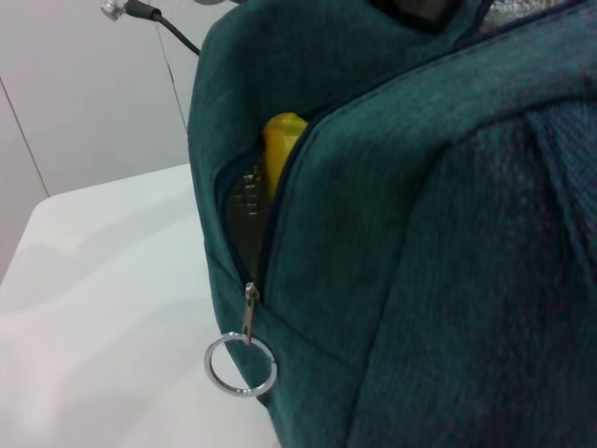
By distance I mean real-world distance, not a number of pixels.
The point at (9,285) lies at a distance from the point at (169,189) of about 7.7 inches.
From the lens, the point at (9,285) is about 18.5 inches away.
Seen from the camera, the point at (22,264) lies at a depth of 19.7 inches.
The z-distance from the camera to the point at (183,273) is 17.8 inches.
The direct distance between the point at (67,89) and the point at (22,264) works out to 37.2 inches.
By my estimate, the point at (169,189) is 24.2 inches from the camera.
